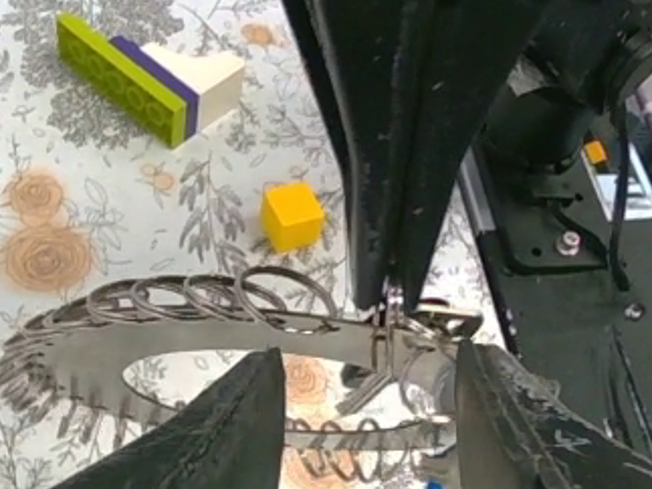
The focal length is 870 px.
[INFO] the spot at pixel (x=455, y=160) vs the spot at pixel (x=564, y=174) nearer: The spot at pixel (x=455, y=160).
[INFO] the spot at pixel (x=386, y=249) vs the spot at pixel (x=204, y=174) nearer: The spot at pixel (x=386, y=249).
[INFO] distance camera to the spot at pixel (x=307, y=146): 52.4 centimeters.
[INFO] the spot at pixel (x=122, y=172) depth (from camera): 49.0 centimeters.
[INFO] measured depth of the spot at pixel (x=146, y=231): 46.9 centimeters.
